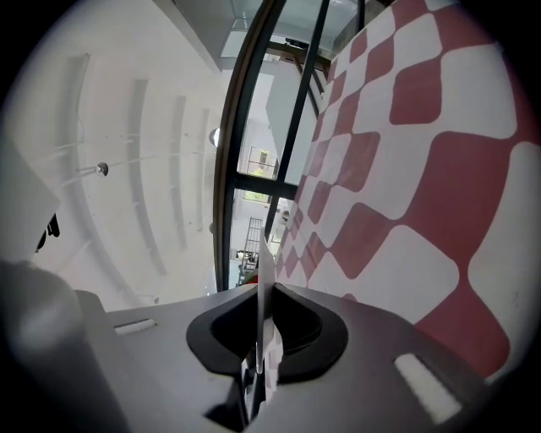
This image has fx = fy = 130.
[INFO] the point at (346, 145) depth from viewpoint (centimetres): 17.7
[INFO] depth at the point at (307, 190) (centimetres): 31.5
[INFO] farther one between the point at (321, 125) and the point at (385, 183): point at (321, 125)
